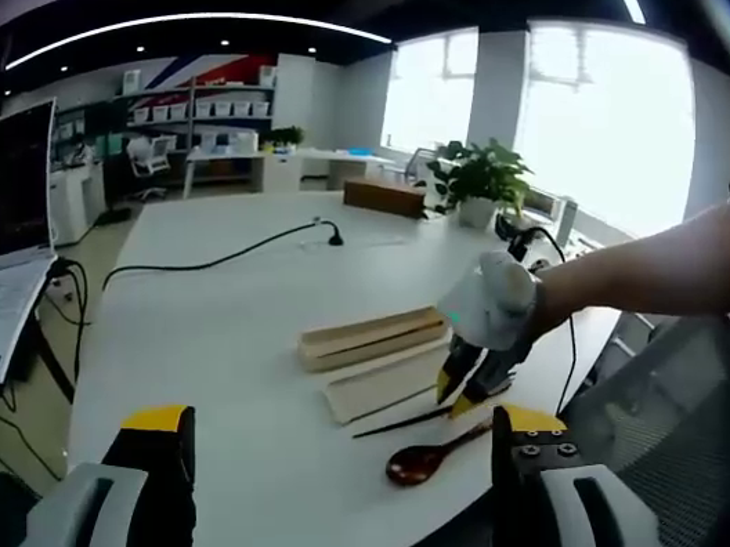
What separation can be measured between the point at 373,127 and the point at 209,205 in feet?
14.533

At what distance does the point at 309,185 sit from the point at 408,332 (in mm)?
4588

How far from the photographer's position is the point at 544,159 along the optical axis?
2.258m

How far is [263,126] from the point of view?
4.931 metres

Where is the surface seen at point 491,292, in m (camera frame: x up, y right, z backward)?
(-0.013, 0.091, -0.197)

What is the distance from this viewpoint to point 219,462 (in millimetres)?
210

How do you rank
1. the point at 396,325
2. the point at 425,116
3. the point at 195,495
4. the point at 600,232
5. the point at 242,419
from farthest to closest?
the point at 425,116 → the point at 600,232 → the point at 396,325 → the point at 242,419 → the point at 195,495

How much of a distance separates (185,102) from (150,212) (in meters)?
5.208

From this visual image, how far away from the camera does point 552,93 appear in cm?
197.2

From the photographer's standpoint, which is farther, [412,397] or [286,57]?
[286,57]

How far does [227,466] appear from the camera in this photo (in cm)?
20.9

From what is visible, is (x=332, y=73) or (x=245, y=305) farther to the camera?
(x=332, y=73)

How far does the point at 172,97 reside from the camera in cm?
400.5

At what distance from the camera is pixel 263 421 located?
26.6cm

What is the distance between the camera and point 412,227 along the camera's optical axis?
0.959m

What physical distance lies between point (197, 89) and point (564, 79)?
5.820 metres

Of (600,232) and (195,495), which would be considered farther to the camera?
(600,232)

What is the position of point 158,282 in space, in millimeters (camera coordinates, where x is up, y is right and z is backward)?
(-16, -393, -458)

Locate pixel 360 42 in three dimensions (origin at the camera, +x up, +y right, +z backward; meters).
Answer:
(4.526, -0.054, -4.407)

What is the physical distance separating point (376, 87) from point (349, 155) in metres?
1.954

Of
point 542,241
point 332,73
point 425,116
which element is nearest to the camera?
point 542,241

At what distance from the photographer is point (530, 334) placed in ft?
0.765

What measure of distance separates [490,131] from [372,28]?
3.032m
